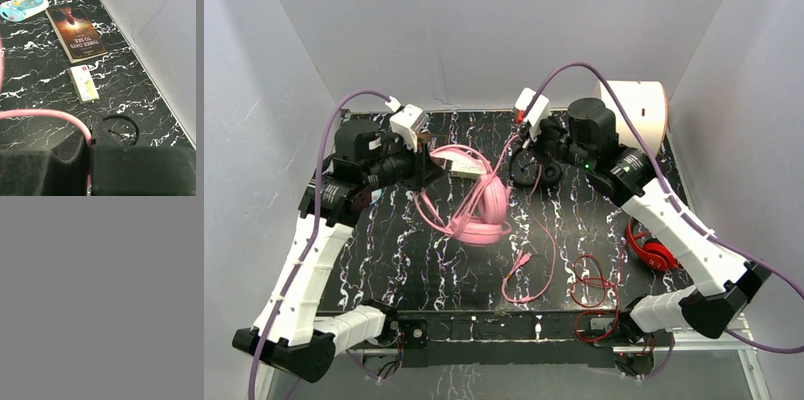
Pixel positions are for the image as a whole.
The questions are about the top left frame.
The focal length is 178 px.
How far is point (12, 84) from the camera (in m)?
0.484
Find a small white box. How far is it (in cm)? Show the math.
Location: (83, 83)
Endpoints: (77, 66), (90, 101)
Apparent size = √((90 − 77)² + (101 − 66)²) = 37 px
Real size ≈ 11.5 cm
Depth = focal length × real size / apparent size = 178 × 11.5 / 37 = 55.3 cm
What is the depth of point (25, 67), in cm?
51.4
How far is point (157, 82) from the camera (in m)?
0.673
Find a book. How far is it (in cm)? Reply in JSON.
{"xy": [77, 34], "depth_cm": 60.7}
